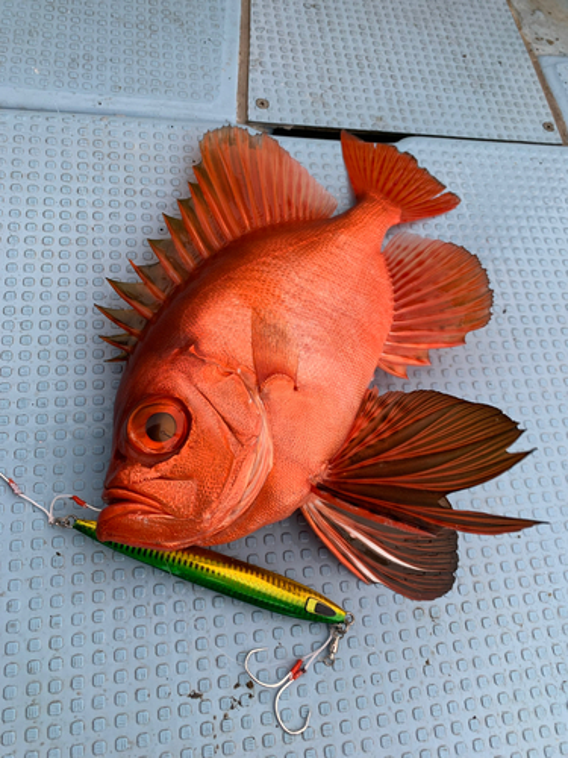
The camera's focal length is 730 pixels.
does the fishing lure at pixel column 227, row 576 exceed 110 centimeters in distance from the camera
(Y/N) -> N.
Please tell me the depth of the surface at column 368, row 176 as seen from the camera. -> About 52 centimeters.
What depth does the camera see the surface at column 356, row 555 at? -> About 43 centimeters.
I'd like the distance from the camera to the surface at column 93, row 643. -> About 43 centimeters.
